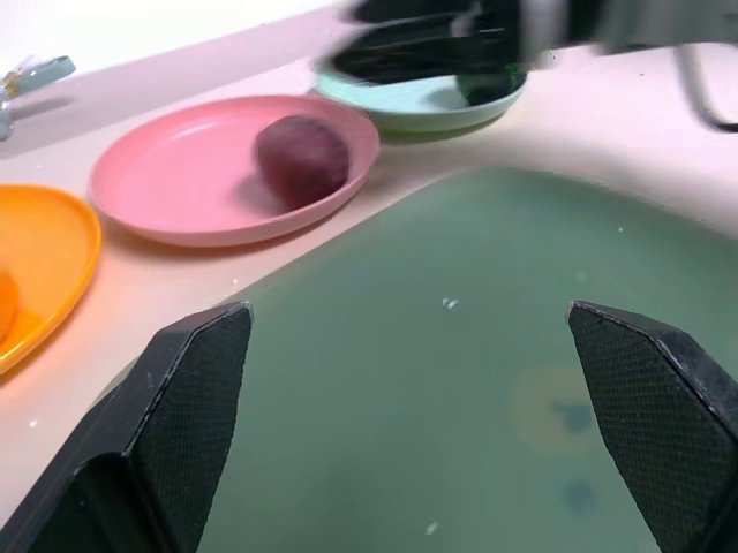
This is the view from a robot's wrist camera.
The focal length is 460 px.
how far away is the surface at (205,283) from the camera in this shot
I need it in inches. 9.8 in from the camera.
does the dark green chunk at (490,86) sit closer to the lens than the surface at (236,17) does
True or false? True.
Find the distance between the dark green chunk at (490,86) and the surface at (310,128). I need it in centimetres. The distance is about 17.7 cm.
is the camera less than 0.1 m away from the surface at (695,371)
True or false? True.
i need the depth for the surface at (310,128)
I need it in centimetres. Close to 27.6 cm.
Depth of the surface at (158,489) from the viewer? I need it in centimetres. Maybe 6.0 cm.
